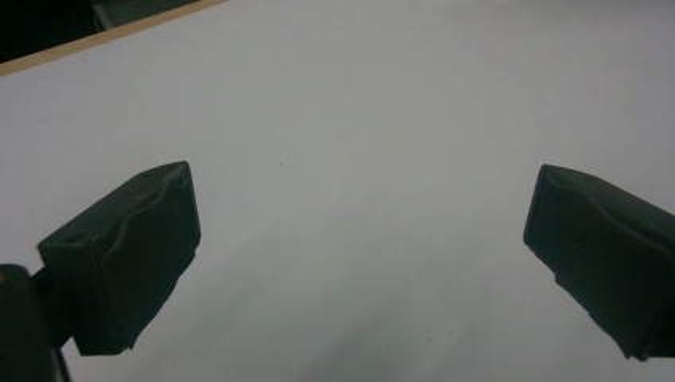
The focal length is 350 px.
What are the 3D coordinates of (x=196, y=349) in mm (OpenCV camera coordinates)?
(-56, 63, 137)

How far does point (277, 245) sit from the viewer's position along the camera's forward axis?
16.8cm

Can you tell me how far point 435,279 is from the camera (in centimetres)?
15.2

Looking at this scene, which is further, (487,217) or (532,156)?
(532,156)

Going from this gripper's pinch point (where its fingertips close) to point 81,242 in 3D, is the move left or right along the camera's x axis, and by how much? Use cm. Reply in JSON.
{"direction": "left", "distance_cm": 4.7}

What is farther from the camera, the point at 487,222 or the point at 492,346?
the point at 487,222

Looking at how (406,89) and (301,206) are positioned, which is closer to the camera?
(301,206)

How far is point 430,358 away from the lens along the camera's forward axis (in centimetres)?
13.0

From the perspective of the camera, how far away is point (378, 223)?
0.174 meters

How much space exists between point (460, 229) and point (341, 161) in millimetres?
78

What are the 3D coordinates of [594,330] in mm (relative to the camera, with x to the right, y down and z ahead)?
(100, 54, 134)

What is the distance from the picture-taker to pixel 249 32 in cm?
34.5

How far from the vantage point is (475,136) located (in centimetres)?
21.5

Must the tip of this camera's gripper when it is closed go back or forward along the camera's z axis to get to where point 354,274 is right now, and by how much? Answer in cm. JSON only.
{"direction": "forward", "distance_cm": 4.8}

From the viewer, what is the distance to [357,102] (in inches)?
9.76

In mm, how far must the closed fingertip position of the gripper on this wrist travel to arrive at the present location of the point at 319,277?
66

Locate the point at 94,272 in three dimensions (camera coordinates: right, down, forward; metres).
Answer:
(-0.041, 0.014, 0.058)

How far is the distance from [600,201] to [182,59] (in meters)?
0.335

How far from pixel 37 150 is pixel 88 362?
175 mm

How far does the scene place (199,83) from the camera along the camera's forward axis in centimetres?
28.0

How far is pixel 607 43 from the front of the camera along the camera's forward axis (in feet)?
0.933

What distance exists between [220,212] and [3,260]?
10.7cm

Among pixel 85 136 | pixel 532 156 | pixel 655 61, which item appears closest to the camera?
pixel 532 156

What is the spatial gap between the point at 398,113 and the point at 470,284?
12.8cm

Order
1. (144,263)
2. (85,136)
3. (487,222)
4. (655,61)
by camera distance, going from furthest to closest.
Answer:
1. (655,61)
2. (85,136)
3. (487,222)
4. (144,263)

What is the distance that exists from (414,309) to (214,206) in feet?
0.381

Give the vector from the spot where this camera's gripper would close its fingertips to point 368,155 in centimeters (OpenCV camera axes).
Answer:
(1.4, -1.7, 10.1)
